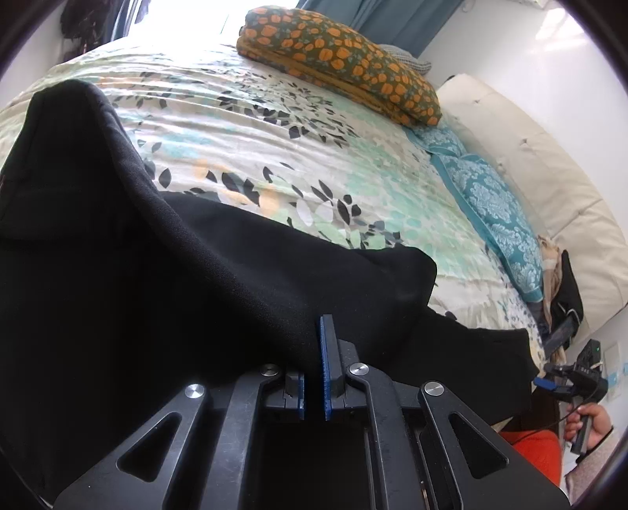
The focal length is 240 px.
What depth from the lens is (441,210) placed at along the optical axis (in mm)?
564

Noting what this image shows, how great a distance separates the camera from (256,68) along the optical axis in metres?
0.63

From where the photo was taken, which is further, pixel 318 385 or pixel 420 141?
pixel 420 141

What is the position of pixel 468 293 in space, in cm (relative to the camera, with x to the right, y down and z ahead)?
(29.0, 6.3, 37.6)

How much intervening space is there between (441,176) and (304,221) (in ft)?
2.47

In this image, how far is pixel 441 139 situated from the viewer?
0.90 m

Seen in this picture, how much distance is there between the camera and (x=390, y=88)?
774mm

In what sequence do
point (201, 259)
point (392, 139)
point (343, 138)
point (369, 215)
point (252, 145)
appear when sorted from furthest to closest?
1. point (392, 139)
2. point (343, 138)
3. point (369, 215)
4. point (252, 145)
5. point (201, 259)

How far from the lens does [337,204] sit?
34.1 cm

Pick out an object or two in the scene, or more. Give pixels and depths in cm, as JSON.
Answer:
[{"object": "flowered bedspread", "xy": [314, 157], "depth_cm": 40.2}, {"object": "black pants", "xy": [219, 274], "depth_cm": 9.4}]

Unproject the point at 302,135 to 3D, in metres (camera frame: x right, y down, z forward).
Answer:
(-0.017, -0.250, 0.442)

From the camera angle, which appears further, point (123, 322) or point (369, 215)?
point (369, 215)

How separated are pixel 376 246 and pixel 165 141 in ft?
1.07

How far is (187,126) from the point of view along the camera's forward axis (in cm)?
28.7

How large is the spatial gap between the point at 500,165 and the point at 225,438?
4.232 ft

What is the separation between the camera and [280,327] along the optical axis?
9.2 centimetres

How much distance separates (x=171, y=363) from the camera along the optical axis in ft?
0.35

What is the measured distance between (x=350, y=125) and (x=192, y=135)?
1.705 ft
